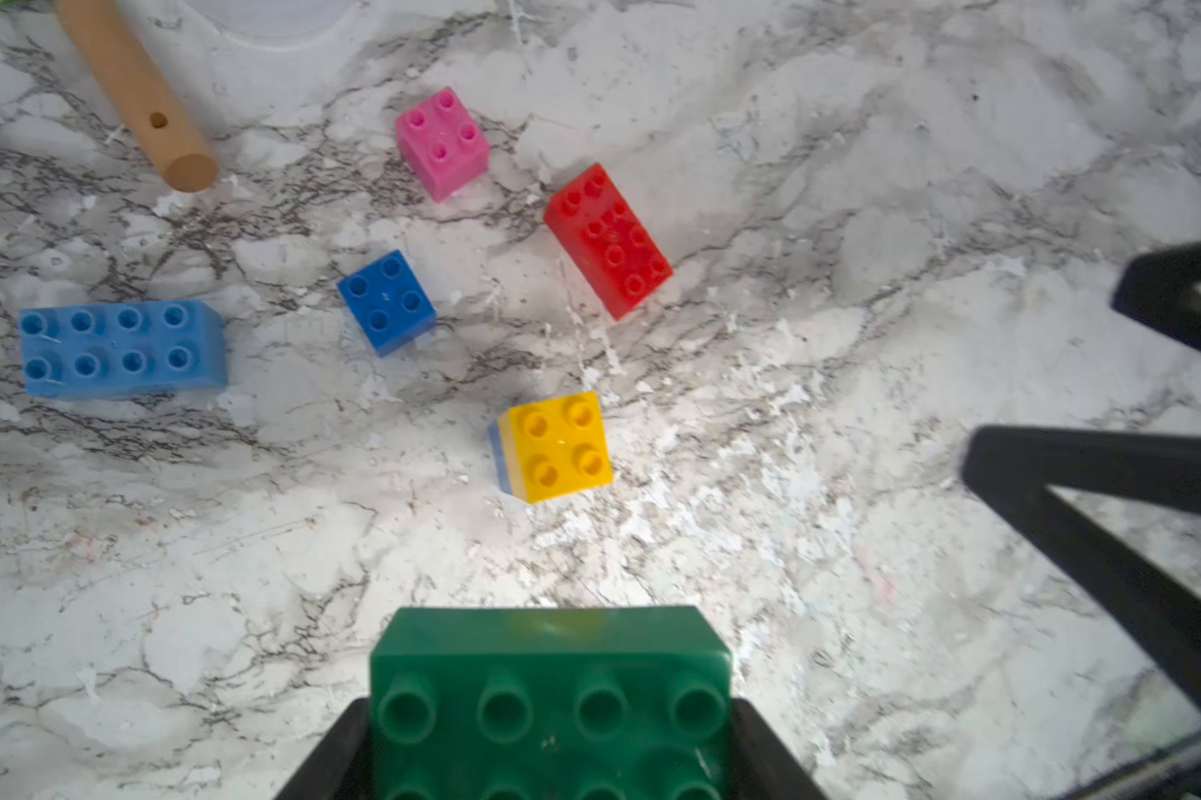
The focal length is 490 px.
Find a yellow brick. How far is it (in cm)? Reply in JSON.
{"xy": [548, 433], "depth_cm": 17.4}
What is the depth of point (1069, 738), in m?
0.31
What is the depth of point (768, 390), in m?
0.28
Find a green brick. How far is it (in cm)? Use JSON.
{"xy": [548, 717], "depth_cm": 8.1}
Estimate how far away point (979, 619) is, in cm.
29.7
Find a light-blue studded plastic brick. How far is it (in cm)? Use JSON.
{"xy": [99, 352], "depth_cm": 19.6}
